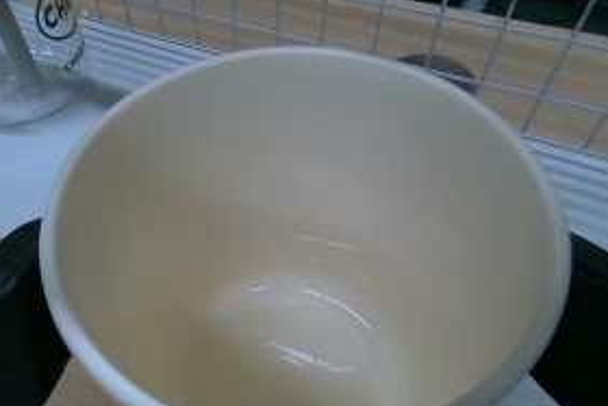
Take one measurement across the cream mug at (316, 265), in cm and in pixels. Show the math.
True size ≈ 7.4 cm
Edges: (42, 265), (567, 265)
Size in pixels = 567 - 42 = 525 px
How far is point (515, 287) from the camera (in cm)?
7.6
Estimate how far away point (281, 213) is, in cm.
12.9
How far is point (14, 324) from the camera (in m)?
0.07
